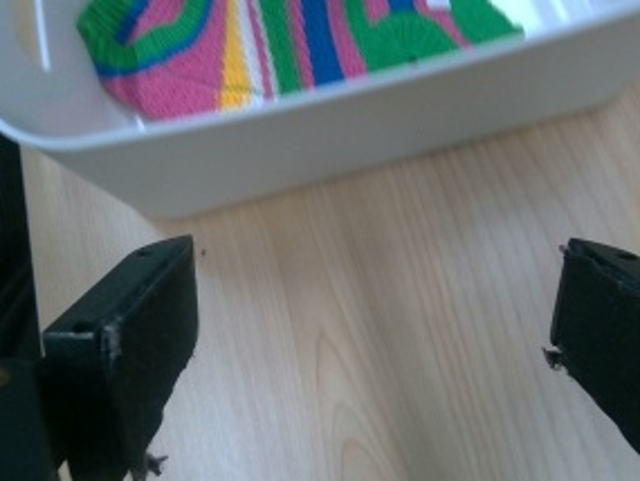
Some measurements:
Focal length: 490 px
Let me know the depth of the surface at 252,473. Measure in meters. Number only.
0.206
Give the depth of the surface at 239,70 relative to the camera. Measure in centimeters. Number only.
24.1
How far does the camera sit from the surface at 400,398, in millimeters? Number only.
210
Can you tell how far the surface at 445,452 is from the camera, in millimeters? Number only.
203
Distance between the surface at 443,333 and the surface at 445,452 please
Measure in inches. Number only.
2.0
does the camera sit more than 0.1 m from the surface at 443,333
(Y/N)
Y.
